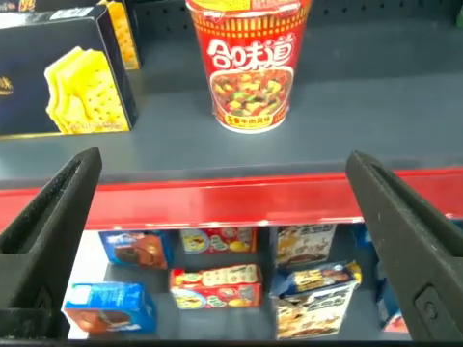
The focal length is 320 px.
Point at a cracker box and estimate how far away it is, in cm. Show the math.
Location: (225, 287)
Edges: (170, 289), (260, 284)
Apparent span = √((260 − 170)² + (289 − 284)²) = 90 px
Real span ≈ 14.7 cm
Distance from the camera = focal length × real span ÷ apparent span = 320 × 14.7 ÷ 90 = 52.3 cm
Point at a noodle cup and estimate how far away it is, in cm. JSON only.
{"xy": [249, 30], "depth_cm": 20.5}
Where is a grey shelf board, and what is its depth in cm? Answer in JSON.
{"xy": [398, 92], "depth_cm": 28.8}
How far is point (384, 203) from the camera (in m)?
0.10
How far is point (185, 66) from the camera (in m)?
0.38
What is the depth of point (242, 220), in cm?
25.0
